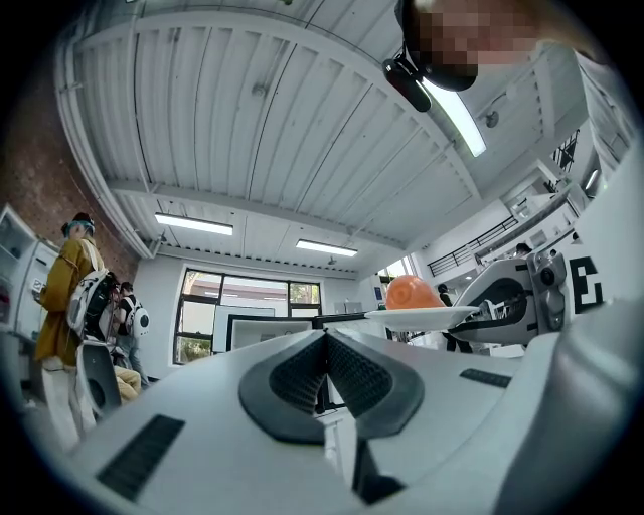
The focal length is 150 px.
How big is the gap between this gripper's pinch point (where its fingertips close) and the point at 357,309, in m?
4.717

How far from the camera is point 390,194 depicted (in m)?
2.118

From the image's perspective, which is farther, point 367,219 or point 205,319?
point 205,319

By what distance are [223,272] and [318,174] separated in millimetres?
3155

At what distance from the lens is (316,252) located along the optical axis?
353.5cm

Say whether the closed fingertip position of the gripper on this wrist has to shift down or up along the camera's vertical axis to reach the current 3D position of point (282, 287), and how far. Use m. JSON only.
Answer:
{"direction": "down", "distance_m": 0.756}

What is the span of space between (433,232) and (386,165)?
2.097 metres

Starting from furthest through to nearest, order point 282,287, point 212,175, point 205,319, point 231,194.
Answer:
point 282,287 > point 205,319 > point 231,194 > point 212,175

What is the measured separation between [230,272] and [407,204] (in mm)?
4018

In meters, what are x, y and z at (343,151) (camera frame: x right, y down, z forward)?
(0.231, -1.203, 1.512)

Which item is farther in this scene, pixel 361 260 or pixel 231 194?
pixel 361 260

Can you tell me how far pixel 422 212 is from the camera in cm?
250.2

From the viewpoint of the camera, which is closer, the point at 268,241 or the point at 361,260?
the point at 268,241

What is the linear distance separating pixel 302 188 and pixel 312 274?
263.9cm

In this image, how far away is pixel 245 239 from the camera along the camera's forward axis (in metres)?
2.797

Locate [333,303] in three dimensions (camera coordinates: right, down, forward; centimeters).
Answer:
(29.1, 130.2, 416.0)

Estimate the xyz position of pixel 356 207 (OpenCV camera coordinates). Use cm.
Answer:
(53.5, -79.2, 233.0)

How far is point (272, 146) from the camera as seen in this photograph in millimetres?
1370

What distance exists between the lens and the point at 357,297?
4.646 m

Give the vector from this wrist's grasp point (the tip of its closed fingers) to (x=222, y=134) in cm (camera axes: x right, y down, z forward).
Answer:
(-103.2, -131.2, 101.7)

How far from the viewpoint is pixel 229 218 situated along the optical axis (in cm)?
222.7

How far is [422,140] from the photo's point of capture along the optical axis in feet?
4.415

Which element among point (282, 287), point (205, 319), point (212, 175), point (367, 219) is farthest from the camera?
point (282, 287)

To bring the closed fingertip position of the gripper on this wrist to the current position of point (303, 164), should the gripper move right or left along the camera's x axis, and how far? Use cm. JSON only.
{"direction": "left", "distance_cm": 24.1}

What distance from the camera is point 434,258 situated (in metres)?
7.253

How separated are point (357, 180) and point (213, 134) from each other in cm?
178.1

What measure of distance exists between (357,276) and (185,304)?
4842 mm
